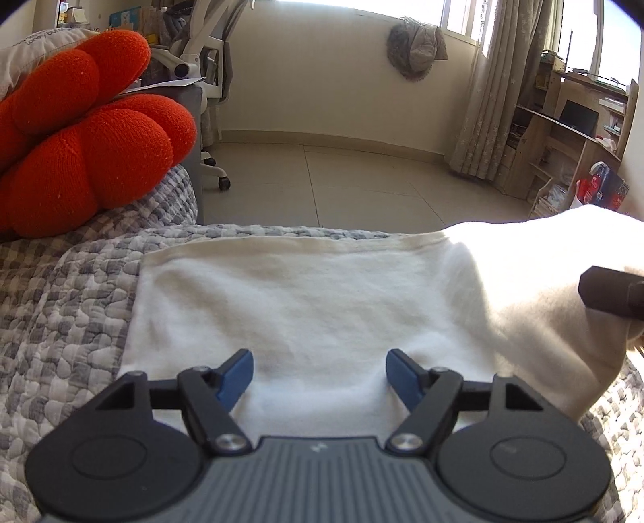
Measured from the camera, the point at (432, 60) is one thousand five hundred two millimetres away.
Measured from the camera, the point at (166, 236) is two hundred seventy-four millimetres away.
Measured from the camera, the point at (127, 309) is one hundred ninety-six millimetres away.
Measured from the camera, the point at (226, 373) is one hundred six millimetres away.
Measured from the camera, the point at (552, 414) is fifty-five millimetres away.
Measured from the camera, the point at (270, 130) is one thousand eight hundred seventy-five millimetres away.
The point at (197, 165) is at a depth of six hundred fifty-six millimetres.
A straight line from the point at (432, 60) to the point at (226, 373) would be two thousand two hundred twenty-six millimetres long.
